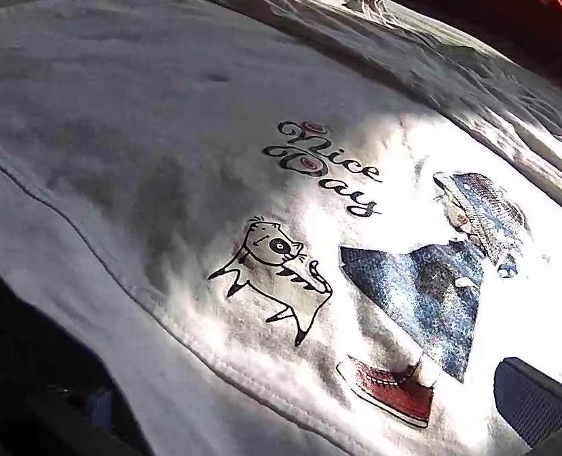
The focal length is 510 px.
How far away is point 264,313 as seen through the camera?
0.599ft

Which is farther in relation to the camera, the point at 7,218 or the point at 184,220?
the point at 184,220

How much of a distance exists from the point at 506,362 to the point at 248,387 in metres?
0.08

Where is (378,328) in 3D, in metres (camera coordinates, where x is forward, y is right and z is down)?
(0.191, 0.037, 0.039)

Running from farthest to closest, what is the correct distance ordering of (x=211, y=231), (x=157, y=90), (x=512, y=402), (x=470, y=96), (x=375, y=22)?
1. (x=375, y=22)
2. (x=470, y=96)
3. (x=157, y=90)
4. (x=211, y=231)
5. (x=512, y=402)

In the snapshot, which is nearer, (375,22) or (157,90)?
(157,90)

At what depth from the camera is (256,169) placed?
0.24 metres

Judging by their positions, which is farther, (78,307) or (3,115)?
(3,115)

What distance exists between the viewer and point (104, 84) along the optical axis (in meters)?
0.26

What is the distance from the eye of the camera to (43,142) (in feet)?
0.69

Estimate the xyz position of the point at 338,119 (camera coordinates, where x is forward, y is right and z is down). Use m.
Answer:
(0.295, 0.033, -0.064)

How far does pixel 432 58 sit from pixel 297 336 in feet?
1.15

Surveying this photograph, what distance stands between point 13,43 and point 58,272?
0.19 m

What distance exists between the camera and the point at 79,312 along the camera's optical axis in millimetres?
160

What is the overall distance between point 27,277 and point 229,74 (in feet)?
0.61

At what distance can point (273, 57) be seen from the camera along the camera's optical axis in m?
0.34

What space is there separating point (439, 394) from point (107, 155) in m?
0.17

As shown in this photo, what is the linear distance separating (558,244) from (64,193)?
10.73 inches

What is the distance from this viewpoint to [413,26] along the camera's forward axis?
550 millimetres

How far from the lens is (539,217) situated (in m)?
0.29

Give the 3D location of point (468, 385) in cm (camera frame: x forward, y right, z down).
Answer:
(18.1, 7.2, 6.2)

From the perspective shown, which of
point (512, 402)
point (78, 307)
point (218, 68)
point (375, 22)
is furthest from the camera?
point (375, 22)

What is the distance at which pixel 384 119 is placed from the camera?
1.027 feet
